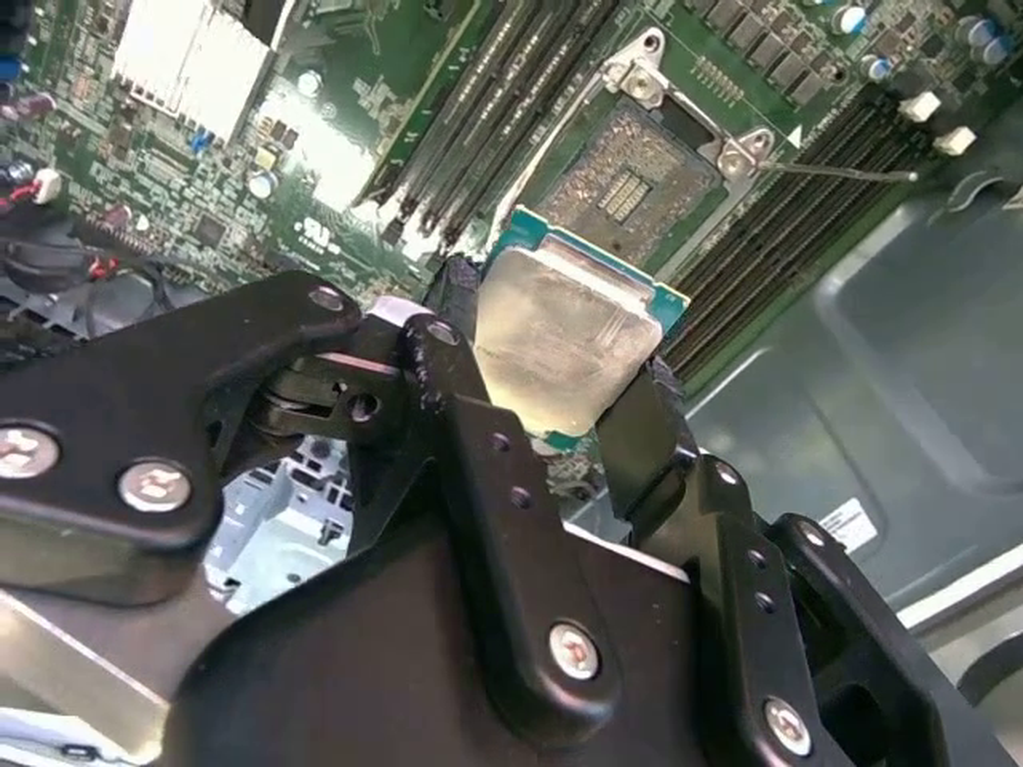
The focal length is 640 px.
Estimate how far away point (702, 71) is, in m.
0.226
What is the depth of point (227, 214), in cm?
26.2
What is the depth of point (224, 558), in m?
0.267
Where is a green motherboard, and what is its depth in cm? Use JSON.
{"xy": [651, 123], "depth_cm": 23.4}
